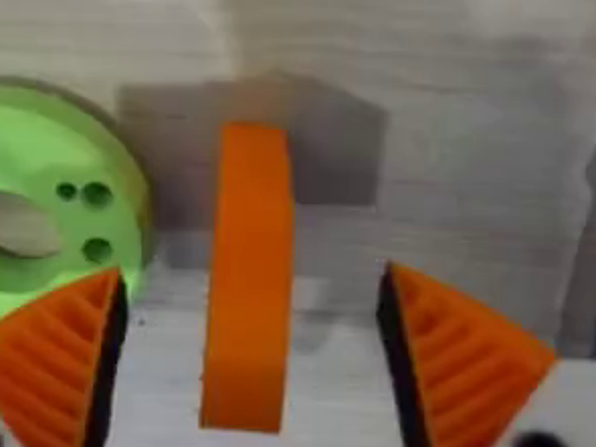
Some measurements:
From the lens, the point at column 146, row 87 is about 218 millimeters away.
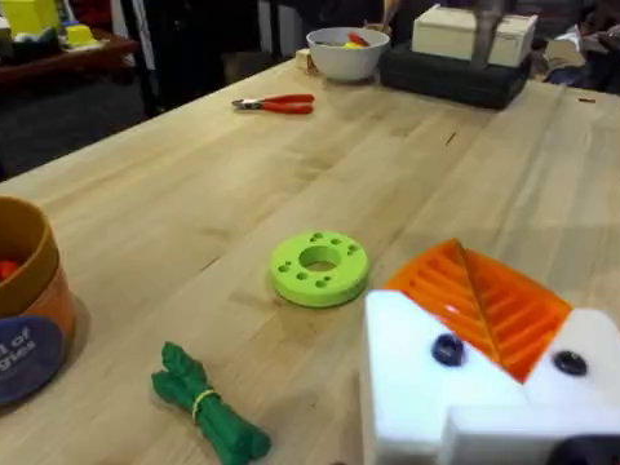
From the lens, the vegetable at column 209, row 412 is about 298 millimeters away.
